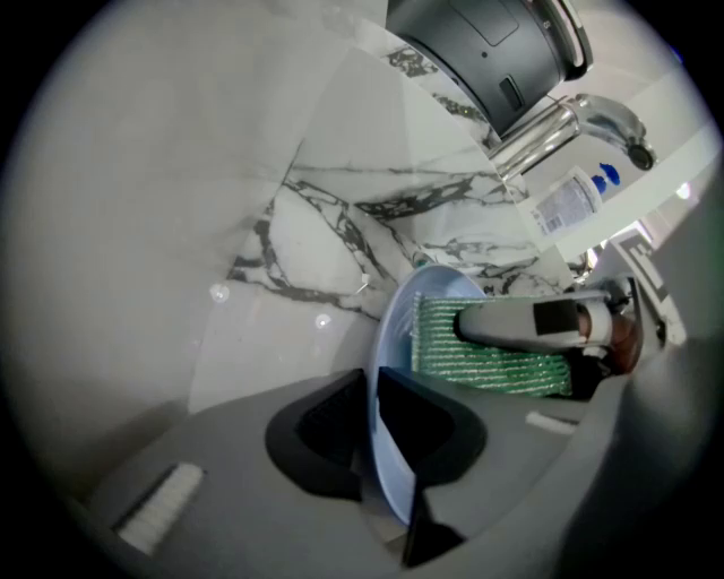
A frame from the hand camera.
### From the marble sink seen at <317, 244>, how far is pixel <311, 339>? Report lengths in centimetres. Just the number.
7.5

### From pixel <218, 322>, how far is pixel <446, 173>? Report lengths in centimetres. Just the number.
21.6

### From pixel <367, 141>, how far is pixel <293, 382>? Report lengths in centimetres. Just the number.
18.9

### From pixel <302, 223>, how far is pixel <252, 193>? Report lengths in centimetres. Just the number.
5.0

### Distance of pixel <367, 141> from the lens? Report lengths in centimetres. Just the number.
12.1

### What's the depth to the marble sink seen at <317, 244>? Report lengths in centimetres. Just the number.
13.3

